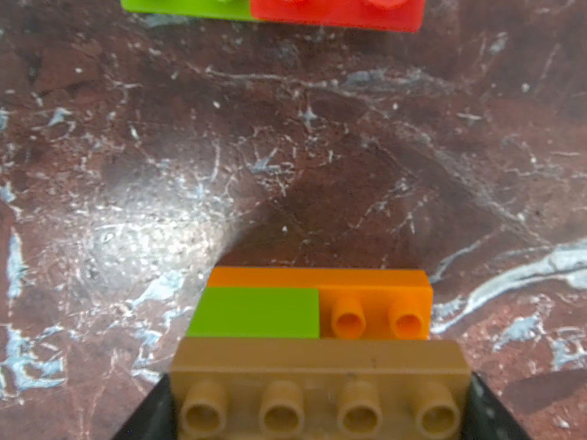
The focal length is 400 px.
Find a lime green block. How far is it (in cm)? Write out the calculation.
Pixel: (256, 312)
Endpoints: (195, 312), (319, 313)
Size in pixels = sqrt((319 - 195)^2 + (313 - 312)^2) = 124 px
Physical size: about 3.2 cm
Depth = focal length * physical size / size in pixels = 400 * 3.2 / 124 = 10.3 cm
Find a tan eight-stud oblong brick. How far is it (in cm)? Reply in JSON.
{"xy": [317, 424], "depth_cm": 8.5}
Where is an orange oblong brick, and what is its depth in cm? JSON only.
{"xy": [372, 292], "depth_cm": 11.1}
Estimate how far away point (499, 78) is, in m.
0.105
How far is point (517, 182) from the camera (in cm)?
11.3
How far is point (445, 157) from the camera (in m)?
0.111
